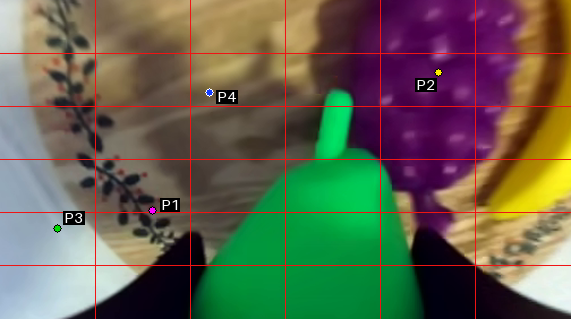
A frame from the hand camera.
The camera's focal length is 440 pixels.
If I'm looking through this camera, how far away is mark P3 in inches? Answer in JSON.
{"value_in": 8.1}
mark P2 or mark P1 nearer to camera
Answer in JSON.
{"value": "mark P2"}
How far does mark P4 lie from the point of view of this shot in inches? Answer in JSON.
{"value_in": 7.3}
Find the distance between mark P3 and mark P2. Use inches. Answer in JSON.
{"value_in": 7.7}
